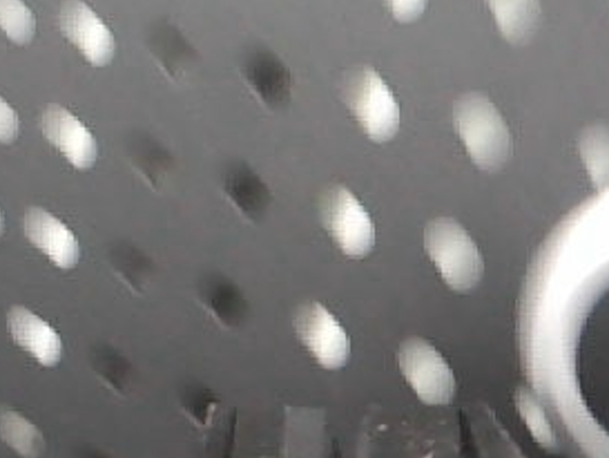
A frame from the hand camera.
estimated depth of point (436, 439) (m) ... 0.11
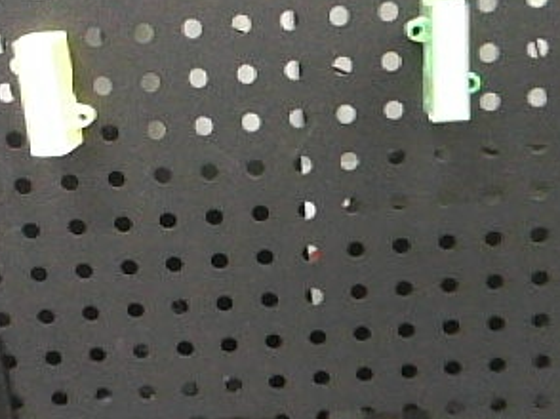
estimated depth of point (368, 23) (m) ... 0.30
